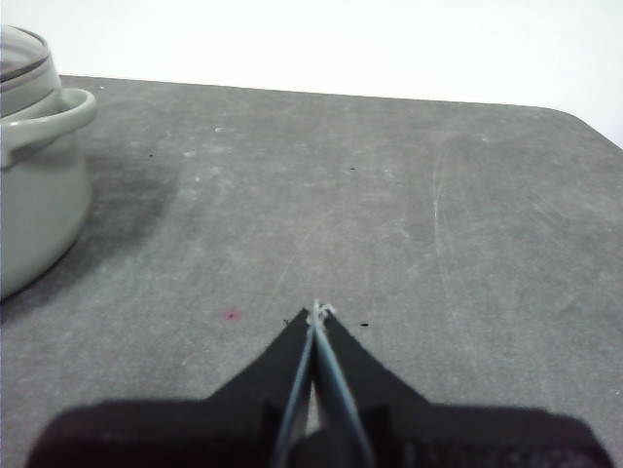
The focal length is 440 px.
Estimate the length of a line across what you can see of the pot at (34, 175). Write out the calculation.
Physical size ≈ 15.0 cm
Edges: (48, 45), (48, 268)
Apparent size = 268 - 45 = 223 px
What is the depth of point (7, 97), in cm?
24.1
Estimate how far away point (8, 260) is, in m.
0.26
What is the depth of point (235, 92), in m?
0.70
